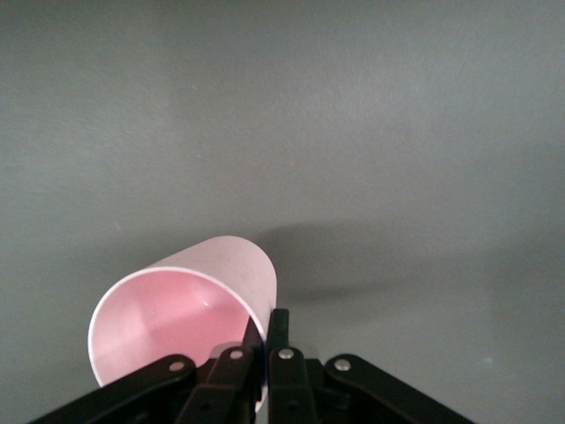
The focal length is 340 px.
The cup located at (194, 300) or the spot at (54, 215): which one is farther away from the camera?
The spot at (54, 215).
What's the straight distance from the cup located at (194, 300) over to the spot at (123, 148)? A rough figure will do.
12 cm.
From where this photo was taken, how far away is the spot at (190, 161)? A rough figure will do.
24 cm.
